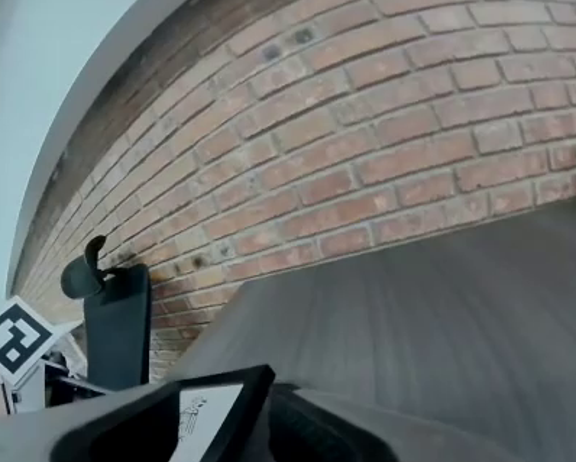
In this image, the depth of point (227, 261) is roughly 0.54 m.
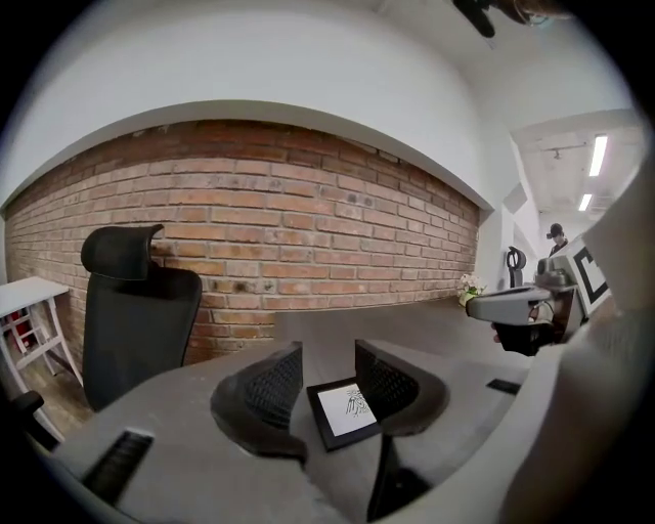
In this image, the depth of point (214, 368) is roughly 0.05 m.
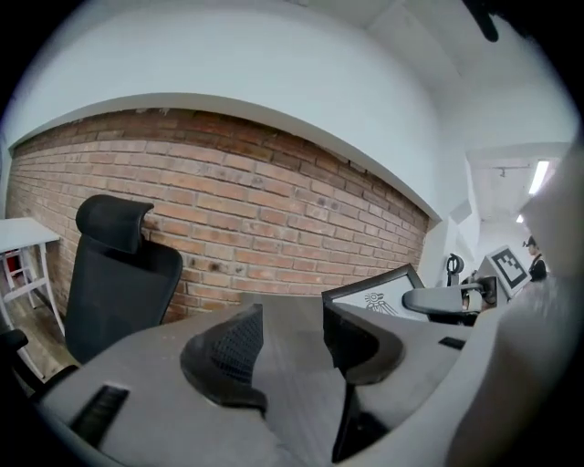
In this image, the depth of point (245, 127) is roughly 0.46 m.
